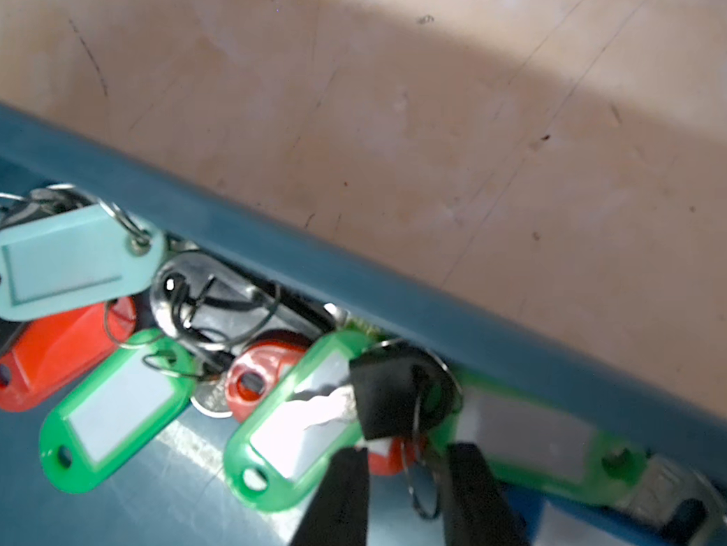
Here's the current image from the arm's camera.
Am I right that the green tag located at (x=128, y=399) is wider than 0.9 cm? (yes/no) yes
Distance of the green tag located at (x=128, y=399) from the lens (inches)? The camera is separated from the green tag located at (x=128, y=399) by 4.6 in.
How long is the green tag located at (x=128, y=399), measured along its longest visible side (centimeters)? The maximum extent of the green tag located at (x=128, y=399) is roughly 4.9 cm.
